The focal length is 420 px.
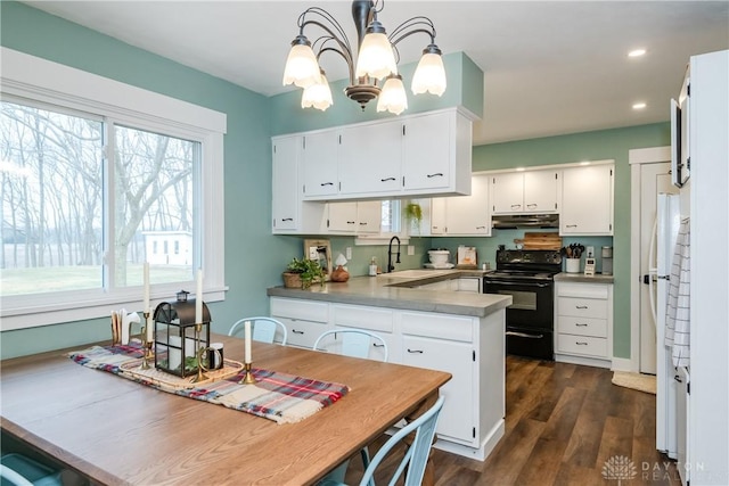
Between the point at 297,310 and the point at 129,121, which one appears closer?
the point at 129,121

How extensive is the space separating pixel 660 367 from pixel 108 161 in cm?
345

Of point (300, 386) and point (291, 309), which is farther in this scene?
point (291, 309)

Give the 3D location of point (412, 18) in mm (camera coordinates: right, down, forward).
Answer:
(244, -1132, 2135)

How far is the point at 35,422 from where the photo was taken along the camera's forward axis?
1282mm

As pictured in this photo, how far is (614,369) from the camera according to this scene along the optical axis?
425 cm

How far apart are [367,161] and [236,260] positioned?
1211 mm

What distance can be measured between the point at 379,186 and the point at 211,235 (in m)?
1.23

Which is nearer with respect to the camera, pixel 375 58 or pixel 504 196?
pixel 375 58

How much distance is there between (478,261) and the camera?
217 inches

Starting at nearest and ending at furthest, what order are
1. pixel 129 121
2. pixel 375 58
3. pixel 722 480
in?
1. pixel 375 58
2. pixel 722 480
3. pixel 129 121

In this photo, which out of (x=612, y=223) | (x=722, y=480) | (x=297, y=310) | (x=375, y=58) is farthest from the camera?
(x=612, y=223)

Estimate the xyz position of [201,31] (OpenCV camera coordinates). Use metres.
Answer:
(-0.90, -1.17, 2.34)

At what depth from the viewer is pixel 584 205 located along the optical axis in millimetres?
4531

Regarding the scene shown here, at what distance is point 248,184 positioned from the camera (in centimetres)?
325

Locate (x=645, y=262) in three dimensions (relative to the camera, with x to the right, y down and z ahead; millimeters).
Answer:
(2724, 188, 4105)

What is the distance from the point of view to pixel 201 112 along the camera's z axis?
113 inches

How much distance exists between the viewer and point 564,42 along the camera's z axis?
245cm

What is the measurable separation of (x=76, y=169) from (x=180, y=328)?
137 cm

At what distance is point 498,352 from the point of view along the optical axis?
272cm

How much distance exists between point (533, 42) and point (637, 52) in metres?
0.70

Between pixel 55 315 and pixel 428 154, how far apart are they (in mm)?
2262

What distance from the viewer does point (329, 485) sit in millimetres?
1448
